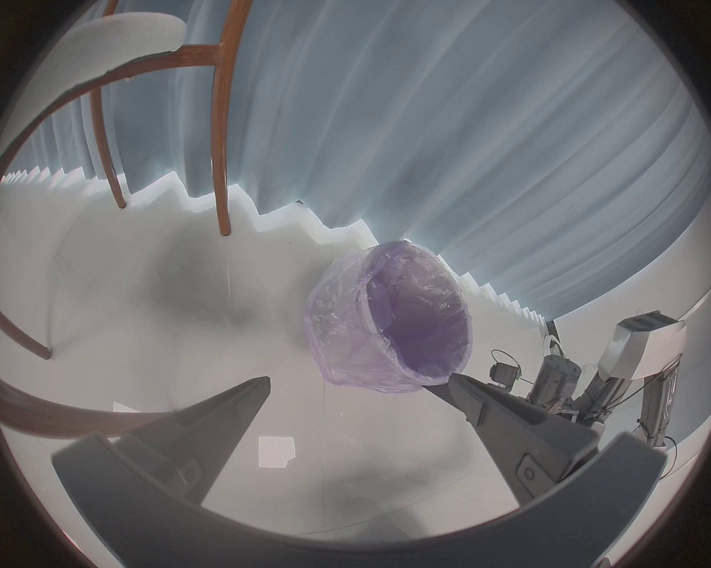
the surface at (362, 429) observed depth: 15.3in
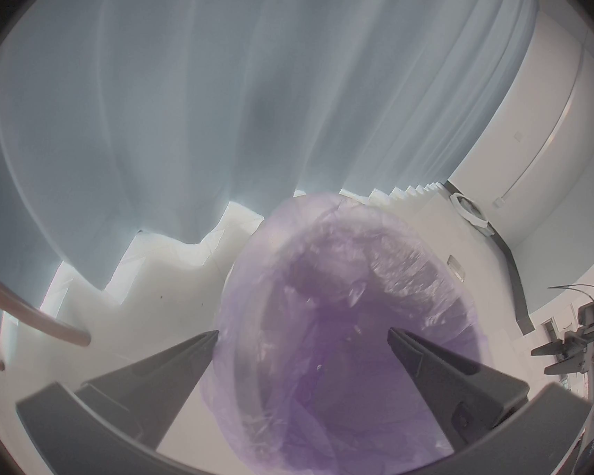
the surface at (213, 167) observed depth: 11.2in
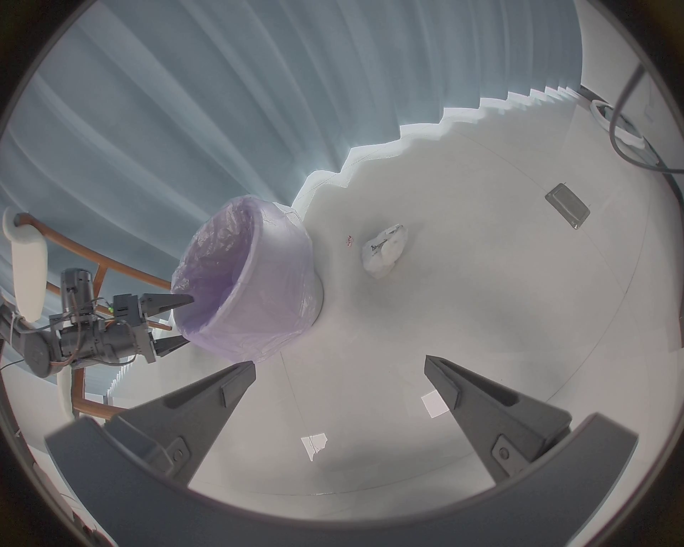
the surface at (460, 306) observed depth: 12.1in
